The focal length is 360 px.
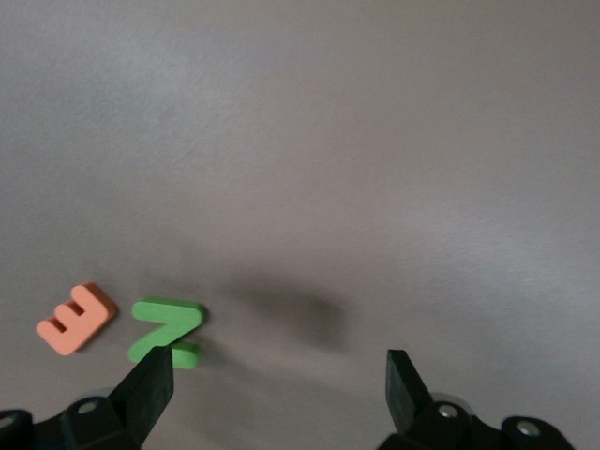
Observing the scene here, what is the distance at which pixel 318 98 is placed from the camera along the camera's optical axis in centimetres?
16.6

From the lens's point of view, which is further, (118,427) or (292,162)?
(292,162)

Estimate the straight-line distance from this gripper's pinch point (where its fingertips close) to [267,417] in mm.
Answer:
37

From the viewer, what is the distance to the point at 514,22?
16.5 centimetres

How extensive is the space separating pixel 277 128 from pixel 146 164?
0.063 metres

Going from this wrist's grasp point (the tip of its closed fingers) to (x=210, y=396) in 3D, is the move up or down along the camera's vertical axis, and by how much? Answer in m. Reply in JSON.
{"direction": "down", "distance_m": 0.021}

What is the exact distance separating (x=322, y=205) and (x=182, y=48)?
95 mm

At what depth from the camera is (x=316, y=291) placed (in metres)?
0.175

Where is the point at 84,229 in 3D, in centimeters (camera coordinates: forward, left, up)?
(17.0, 10.3, 0.0)

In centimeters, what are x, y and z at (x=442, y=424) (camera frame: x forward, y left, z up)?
(9.9, -3.8, -5.4)

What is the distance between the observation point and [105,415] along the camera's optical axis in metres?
0.103

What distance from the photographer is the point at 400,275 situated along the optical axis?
175 mm

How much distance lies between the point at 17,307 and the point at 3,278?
0.015 meters

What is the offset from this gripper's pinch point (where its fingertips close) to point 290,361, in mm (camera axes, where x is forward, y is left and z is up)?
(14, -4, -3)

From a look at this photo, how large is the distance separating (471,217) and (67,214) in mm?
191

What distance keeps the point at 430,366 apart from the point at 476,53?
5.91 inches

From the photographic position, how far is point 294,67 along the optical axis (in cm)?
16.5

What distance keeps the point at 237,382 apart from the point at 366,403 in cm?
6.5

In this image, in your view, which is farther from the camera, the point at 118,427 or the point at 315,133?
the point at 315,133

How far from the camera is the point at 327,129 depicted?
16.7 cm

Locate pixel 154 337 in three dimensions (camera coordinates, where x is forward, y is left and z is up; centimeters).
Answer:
(16.8, 6.9, -5.1)

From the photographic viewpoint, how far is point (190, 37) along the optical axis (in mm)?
163

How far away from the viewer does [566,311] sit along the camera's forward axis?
17.8 cm

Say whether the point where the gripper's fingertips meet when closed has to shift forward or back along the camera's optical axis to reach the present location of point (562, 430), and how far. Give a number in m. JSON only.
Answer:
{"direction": "forward", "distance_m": 0.020}

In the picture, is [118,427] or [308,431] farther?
[308,431]
